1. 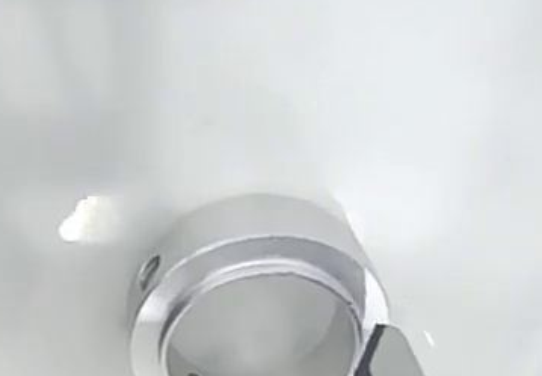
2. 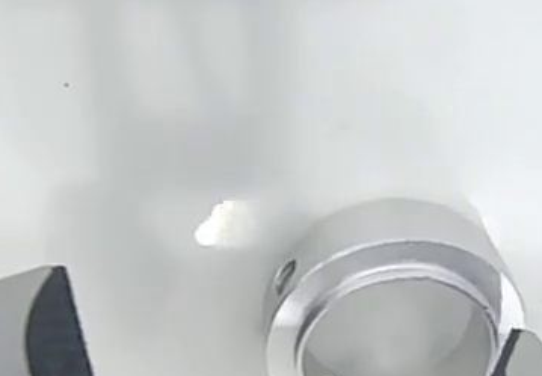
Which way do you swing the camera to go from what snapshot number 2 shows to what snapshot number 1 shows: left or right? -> right
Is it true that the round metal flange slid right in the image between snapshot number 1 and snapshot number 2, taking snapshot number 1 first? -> yes
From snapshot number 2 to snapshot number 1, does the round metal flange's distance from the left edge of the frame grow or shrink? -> shrink
